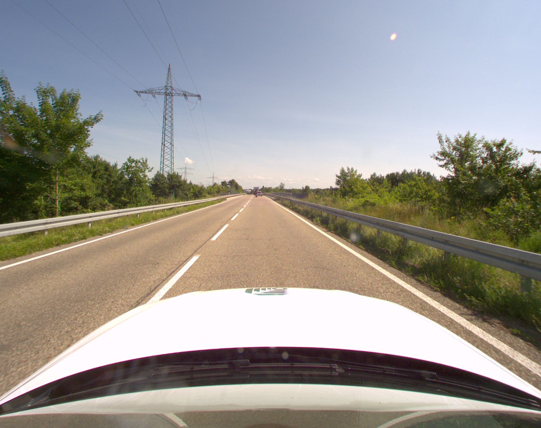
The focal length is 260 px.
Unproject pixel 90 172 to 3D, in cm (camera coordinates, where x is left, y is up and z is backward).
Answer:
(1739, 393, -2419)

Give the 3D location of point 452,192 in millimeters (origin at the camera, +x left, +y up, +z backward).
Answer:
(-8995, 1082, -13107)

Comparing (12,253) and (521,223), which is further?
(521,223)

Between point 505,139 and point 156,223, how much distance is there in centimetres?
1591

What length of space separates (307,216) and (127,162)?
17.6m

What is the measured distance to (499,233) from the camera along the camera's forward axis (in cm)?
743

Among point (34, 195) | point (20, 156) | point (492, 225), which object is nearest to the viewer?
point (492, 225)

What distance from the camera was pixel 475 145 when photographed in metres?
13.3

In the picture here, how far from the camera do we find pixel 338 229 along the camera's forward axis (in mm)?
9532

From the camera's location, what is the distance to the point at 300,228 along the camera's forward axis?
10.9 meters

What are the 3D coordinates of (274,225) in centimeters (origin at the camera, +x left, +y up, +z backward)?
(-16, -48, -1190)

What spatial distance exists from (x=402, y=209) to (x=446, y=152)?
426cm

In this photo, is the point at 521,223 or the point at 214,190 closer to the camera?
the point at 521,223

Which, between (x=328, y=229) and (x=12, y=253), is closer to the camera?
(x=12, y=253)

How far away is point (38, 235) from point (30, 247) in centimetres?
108

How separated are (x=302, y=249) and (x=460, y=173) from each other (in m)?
11.8

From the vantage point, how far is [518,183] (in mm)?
10729

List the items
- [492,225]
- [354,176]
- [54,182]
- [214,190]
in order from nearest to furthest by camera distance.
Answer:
[492,225]
[54,182]
[354,176]
[214,190]

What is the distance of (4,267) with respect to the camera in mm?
5402

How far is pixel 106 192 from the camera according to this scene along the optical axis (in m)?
29.0

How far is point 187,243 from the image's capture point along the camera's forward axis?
7901 mm

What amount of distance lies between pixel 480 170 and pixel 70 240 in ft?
50.1

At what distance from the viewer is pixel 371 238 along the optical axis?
7175 millimetres
